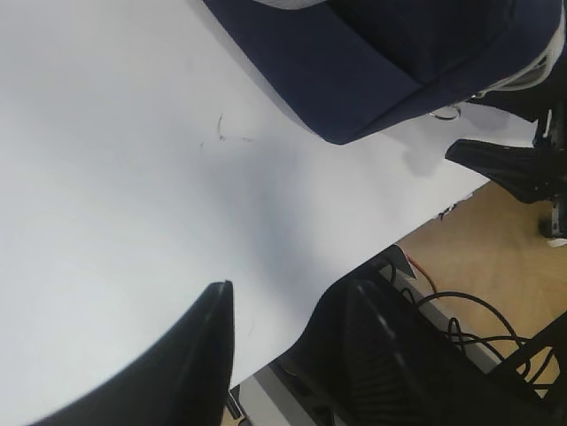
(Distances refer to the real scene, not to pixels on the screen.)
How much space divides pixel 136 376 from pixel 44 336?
29.0 centimetres

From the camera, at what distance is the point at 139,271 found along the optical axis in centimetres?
33.2

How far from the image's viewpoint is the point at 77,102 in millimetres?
317

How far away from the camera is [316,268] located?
372 millimetres

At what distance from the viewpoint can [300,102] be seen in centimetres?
32.6

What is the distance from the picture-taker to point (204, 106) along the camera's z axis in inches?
13.43

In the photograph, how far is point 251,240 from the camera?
1.164 ft

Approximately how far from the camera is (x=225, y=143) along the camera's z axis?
346mm

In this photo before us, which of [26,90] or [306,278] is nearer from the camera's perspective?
[26,90]

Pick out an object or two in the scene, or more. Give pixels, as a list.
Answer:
- bag (373, 63)

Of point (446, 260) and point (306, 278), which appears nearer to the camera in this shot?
point (306, 278)

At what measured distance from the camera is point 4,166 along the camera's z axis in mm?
306

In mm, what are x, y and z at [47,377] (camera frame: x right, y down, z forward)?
(-170, 129, 317)

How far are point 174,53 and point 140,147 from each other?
0.251 ft

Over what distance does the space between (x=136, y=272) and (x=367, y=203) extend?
0.198 m

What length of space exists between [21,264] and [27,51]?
0.149 metres

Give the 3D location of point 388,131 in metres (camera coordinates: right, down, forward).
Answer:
(0.093, -0.059, 0.386)
